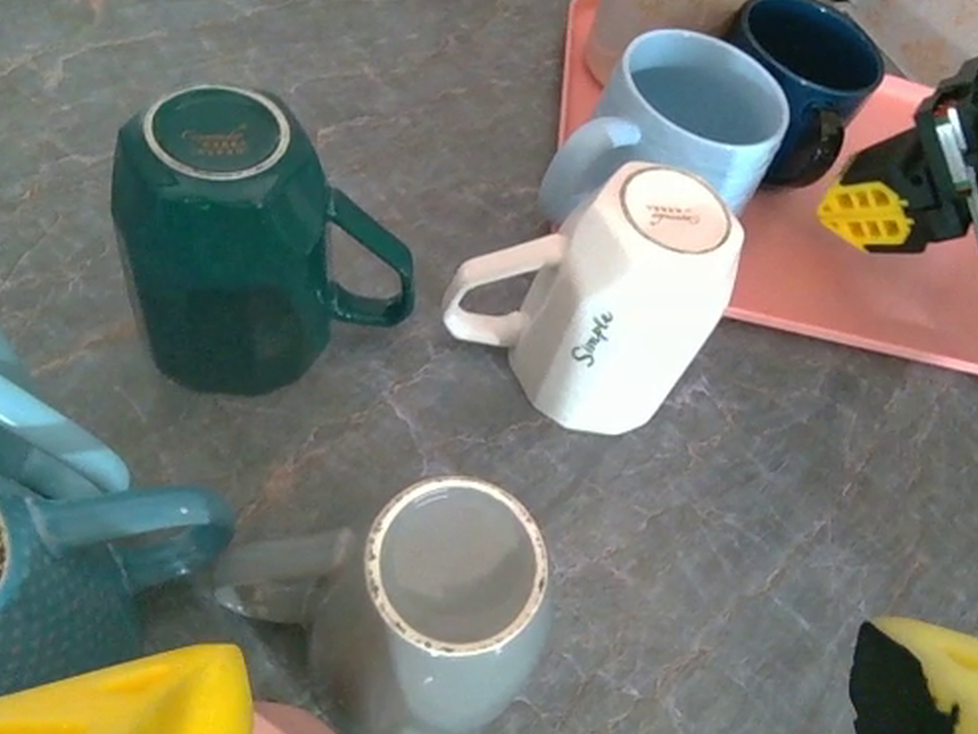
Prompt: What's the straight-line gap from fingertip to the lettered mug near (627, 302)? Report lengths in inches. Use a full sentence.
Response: The Euclidean distance from the gripper fingertips to the lettered mug near (627, 302) is 8.7 inches.

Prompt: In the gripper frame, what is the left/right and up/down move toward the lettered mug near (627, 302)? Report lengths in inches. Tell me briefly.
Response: The gripper should go 1.2 inches right and 1.4 inches down.

